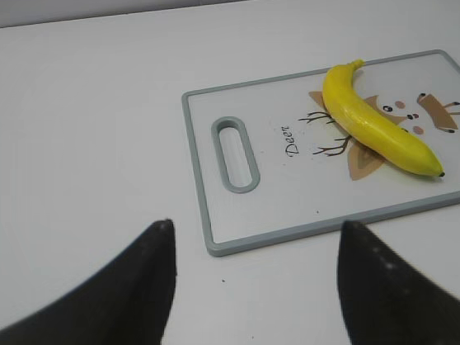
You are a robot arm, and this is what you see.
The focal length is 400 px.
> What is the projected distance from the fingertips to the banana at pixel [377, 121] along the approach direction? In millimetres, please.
311 mm
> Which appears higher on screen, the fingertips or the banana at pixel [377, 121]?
the banana at pixel [377, 121]
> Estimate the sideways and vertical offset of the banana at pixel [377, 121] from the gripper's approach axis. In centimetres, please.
right by 13.1 cm; down by 5.7 cm
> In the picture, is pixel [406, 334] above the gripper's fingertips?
no
